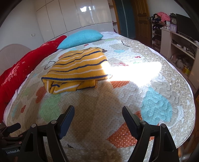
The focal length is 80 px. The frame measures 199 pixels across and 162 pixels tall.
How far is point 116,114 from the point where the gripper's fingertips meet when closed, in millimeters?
41

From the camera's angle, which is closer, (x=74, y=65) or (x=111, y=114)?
(x=111, y=114)

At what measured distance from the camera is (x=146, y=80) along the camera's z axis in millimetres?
180

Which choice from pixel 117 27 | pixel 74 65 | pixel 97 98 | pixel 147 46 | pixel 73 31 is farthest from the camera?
pixel 117 27

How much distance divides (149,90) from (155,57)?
207mm

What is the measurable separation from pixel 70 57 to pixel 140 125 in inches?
11.14

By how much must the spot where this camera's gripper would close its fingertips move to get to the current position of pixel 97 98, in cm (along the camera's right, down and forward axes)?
(-0.2, -0.6, 4.6)

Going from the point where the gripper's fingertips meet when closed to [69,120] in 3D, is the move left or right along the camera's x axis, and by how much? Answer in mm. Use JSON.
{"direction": "left", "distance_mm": 40}

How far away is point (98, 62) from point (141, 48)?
1.005 ft

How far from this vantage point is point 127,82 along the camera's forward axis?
192 mm

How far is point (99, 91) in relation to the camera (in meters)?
0.190

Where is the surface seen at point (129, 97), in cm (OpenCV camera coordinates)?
(7.0, 2.6, 15.8)

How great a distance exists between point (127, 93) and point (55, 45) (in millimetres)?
1064

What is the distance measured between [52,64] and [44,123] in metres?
0.450

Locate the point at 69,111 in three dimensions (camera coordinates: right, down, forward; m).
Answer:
(-0.040, 0.036, 0.098)

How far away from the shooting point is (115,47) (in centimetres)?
39.1

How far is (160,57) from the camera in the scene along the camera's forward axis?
0.245 metres

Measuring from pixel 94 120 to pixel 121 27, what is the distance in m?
3.284

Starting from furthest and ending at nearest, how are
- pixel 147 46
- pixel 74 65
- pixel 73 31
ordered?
pixel 73 31
pixel 147 46
pixel 74 65

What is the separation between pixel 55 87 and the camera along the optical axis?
20.2 cm

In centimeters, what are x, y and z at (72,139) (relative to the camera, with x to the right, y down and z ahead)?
(-5.2, 10.8, 12.0)

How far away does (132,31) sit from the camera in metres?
2.331

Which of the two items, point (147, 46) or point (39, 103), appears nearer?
point (39, 103)

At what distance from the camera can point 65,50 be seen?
571 millimetres

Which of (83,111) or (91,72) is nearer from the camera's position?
(83,111)

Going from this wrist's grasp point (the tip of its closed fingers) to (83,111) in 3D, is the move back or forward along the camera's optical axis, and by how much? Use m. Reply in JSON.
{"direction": "forward", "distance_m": 0.030}

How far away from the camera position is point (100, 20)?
1.511 meters
